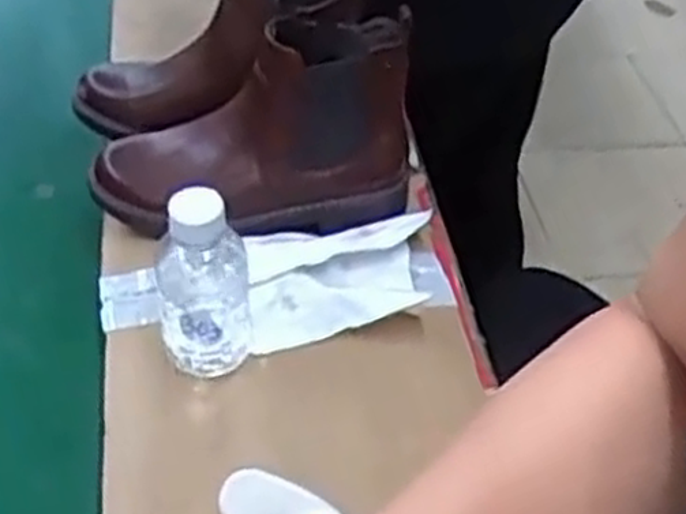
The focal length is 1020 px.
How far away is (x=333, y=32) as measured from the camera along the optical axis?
2.385 feet

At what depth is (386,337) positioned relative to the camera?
0.702 meters

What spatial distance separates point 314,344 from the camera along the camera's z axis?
69.1 cm

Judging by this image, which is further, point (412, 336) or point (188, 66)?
point (188, 66)

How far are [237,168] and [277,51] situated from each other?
9.4 centimetres

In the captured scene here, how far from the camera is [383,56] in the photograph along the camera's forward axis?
713 mm

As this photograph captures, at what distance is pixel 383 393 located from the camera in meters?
0.691

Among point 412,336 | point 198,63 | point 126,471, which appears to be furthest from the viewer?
point 198,63

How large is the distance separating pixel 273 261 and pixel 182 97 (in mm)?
168

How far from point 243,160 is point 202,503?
25.0 centimetres

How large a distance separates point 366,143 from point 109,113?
21.6cm

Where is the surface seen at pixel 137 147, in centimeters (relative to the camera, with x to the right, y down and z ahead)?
(-15.4, -8.2, 75.9)

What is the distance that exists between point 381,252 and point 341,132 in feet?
0.302

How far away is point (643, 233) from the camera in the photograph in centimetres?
194.5

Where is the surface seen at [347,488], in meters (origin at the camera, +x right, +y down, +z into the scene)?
(0.002, 0.147, 0.646)

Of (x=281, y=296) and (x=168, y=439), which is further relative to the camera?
(x=281, y=296)

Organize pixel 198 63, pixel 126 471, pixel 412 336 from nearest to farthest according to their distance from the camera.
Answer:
pixel 126 471 → pixel 412 336 → pixel 198 63

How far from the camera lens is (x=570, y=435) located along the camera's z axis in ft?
1.192

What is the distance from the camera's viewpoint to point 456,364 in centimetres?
70.3

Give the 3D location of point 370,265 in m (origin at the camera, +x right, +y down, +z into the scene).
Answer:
(0.020, 0.006, 0.743)

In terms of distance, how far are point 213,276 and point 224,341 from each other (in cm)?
4.5

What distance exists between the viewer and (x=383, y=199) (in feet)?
2.522

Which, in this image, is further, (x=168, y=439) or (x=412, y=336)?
(x=412, y=336)
